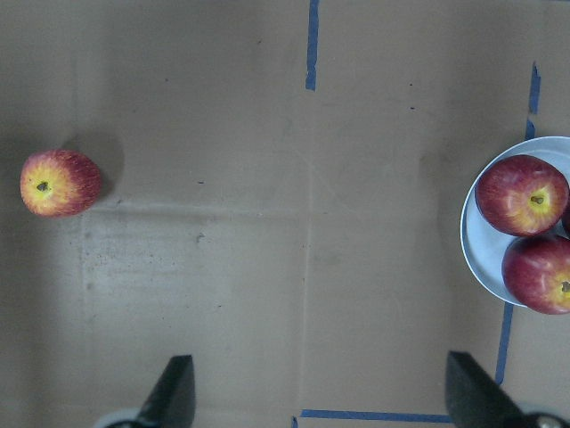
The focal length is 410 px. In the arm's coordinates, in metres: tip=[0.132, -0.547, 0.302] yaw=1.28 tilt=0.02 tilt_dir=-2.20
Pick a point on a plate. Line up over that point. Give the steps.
Plate: pixel (484, 244)
Spot straight below the gripper: (304, 242)
Error right in the picture ≈ 0.199 m
Error up in the picture ≈ -0.004 m
Picture right, in the arm's axes = (cos(yaw), sin(yaw)) = (cos(1.28), sin(1.28)) = (0.287, 0.958)
Picture up, in the arm's axes = (-sin(yaw), cos(yaw)) = (-0.958, 0.287)
Move = error right * picture right + error up * picture up = 0.199 * (0.287, 0.958) + (-0.004) * (-0.958, 0.287) = (0.061, 0.189) m
New position = tip + move = (0.132, -0.547) + (0.061, 0.189) = (0.193, -0.358) m
Length of the move = sqrt(0.061^2 + 0.189^2) = 0.199 m
Already lined up (within 0.02 m)? 0.199 >= 0.02, so no
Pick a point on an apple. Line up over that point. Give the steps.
Apple: pixel (60, 180)
Spot straight below the gripper: (304, 242)
Error right in the picture ≈ -0.232 m
Error up in the picture ≈ 0.075 m
Picture right, in the arm's axes = (cos(yaw), sin(yaw)) = (cos(1.28), sin(1.28)) = (0.287, 0.958)
Picture up, in the arm's axes = (-sin(yaw), cos(yaw)) = (-0.958, 0.287)
Move = error right * picture right + error up * picture up = -0.232 * (0.287, 0.958) + 0.075 * (-0.958, 0.287) = (-0.138, -0.201) m
New position = tip + move = (0.132, -0.547) + (-0.138, -0.201) = (-0.006, -0.748) m
Length of the move = sqrt((-0.138)^2 + (-0.201)^2) = 0.244 m
Already lined up (within 0.02 m)? 0.244 >= 0.02, so no
